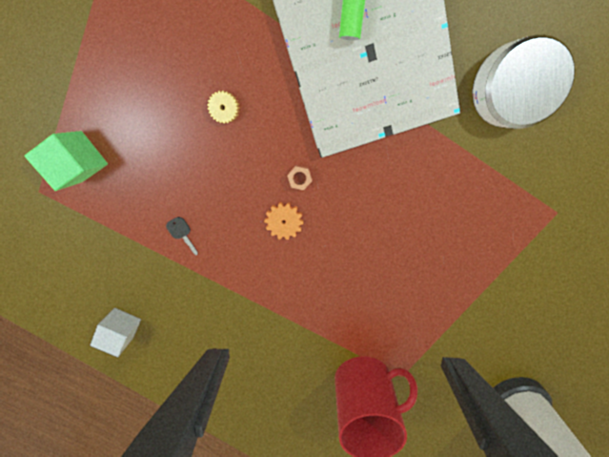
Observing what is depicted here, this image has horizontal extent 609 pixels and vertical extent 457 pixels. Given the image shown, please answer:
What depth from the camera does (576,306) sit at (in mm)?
440

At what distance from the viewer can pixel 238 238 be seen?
41.8cm

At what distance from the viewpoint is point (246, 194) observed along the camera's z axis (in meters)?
0.40

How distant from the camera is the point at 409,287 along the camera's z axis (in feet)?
1.43

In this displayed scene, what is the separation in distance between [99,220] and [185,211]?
0.12 m

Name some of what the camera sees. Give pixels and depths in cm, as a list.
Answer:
- book (370, 68): 32.5 cm
- nut (299, 184): 37.9 cm
- gear (286, 216): 39.7 cm
- cube (66, 159): 34.1 cm
- mug (369, 398): 41.4 cm
- can (524, 81): 30.9 cm

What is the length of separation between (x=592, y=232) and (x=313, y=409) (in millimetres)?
478

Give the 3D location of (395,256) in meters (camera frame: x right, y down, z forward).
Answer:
(0.121, 0.037, 0.420)

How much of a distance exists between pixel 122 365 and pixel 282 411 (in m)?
0.27

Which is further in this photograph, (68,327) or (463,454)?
(463,454)

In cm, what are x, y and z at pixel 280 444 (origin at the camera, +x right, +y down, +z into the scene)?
(-4.2, 38.3, 56.0)

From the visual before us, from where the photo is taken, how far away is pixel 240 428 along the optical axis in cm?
54.9

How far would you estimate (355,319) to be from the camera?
1.505 feet

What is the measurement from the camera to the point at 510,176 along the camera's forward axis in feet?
1.24

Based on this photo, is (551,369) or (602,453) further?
(602,453)

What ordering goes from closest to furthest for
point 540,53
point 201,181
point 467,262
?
point 540,53
point 201,181
point 467,262

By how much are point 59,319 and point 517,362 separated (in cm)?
69.7

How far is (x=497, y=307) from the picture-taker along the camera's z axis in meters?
0.44
